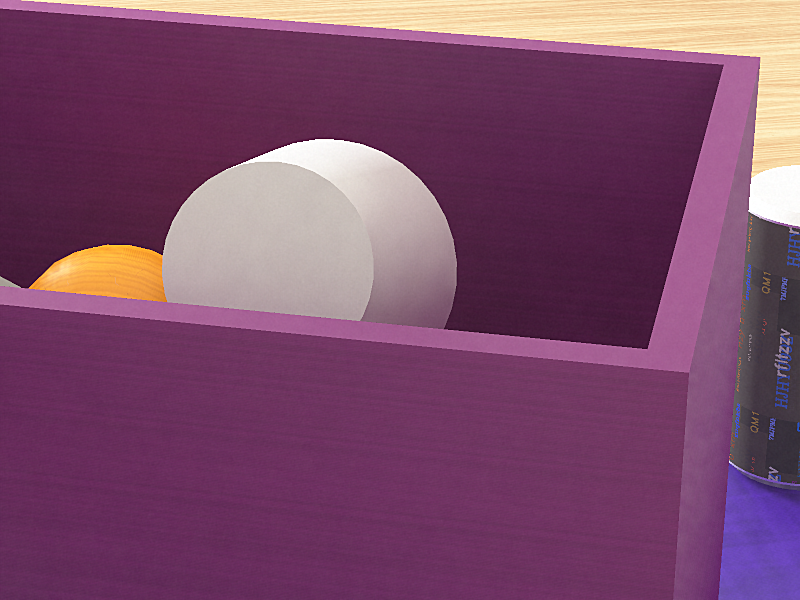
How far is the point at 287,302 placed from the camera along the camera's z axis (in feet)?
2.295

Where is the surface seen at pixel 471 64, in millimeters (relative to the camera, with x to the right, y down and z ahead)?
(25, -81, 862)

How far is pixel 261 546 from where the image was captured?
662 millimetres

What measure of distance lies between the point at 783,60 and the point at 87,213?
11.714 feet

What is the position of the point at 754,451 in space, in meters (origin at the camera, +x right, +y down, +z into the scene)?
(0.146, 0.063, 1.032)

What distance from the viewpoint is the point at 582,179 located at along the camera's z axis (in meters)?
0.870

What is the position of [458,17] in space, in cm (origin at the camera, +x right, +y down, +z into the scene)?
(10.7, -51.7, 457.6)

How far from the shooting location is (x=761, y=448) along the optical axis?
3.377 ft

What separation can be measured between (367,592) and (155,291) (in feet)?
0.593

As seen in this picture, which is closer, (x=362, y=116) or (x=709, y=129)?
(x=709, y=129)

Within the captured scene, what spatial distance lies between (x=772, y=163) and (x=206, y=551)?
3.303 metres

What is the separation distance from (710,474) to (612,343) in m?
0.120

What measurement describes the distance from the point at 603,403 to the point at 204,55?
30.2 centimetres

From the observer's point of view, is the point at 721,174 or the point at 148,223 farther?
the point at 148,223

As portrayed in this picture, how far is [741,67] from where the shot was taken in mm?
842

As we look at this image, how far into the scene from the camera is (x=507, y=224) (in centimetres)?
88.2

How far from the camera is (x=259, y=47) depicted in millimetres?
875

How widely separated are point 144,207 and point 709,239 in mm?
276

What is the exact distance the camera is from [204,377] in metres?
0.646

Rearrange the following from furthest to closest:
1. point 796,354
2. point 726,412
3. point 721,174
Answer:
point 796,354
point 726,412
point 721,174

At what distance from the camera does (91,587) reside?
0.678 metres

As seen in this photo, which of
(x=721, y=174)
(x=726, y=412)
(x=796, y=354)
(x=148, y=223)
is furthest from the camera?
(x=796, y=354)

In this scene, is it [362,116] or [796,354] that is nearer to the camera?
[362,116]
